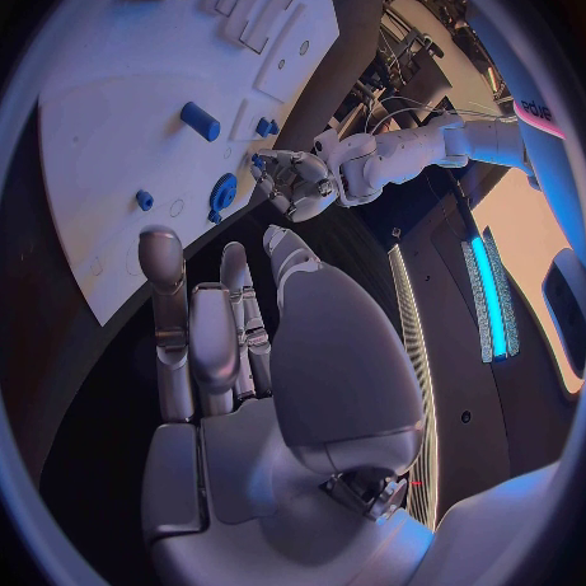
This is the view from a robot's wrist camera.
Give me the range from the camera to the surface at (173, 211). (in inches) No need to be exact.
7 inches
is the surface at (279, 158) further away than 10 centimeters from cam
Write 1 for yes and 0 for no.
1
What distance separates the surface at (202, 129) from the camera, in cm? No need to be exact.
10 centimeters
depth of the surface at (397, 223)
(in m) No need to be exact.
2.76 meters
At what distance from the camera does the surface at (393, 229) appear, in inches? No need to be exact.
112 inches
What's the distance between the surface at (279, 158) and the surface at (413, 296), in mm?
2523 millimeters
